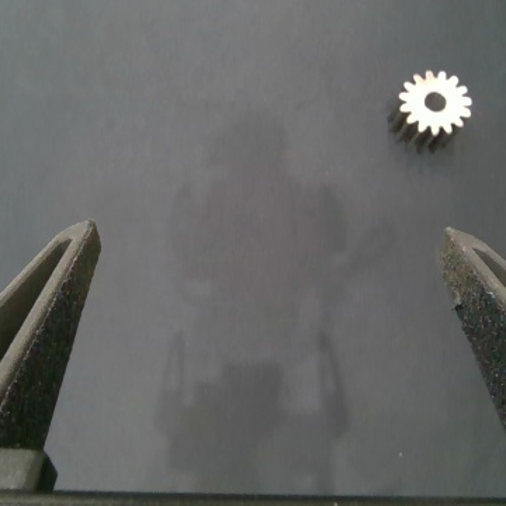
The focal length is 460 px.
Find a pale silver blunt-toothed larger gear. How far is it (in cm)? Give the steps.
Pixel: (432, 111)
Endpoints: (399, 97), (462, 124)
Apparent size = sqrt((462 - 399)**2 + (124 - 97)**2) = 69 px
True size ~ 4.8 cm
Depth = focal length * true size / apparent size = 460 * 4.8 / 69 = 32.0 cm
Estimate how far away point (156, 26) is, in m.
0.384
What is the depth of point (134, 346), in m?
0.326
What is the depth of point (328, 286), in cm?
33.0
